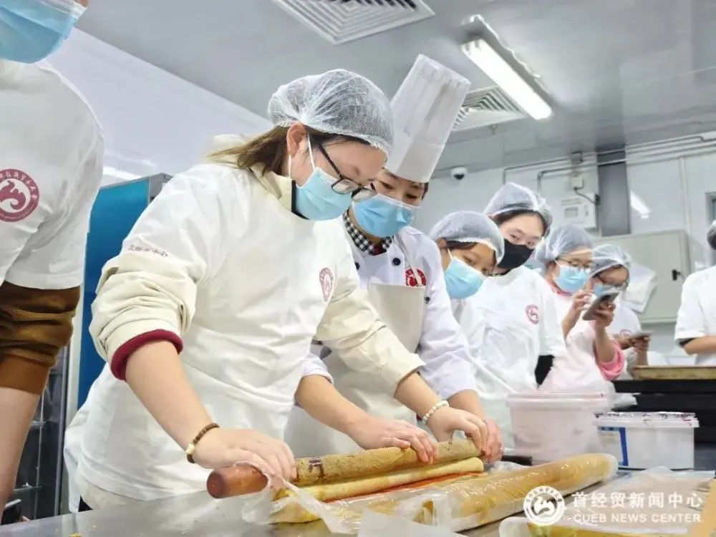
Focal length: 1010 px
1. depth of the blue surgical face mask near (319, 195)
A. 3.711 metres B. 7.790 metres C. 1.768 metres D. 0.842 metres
C
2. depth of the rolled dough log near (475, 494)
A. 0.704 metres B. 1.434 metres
B
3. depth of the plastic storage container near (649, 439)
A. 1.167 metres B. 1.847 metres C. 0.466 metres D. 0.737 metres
B
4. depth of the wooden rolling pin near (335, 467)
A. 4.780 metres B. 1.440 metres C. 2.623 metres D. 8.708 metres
B
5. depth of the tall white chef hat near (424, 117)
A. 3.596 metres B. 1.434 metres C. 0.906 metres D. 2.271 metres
D
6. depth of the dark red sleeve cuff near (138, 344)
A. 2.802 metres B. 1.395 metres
B
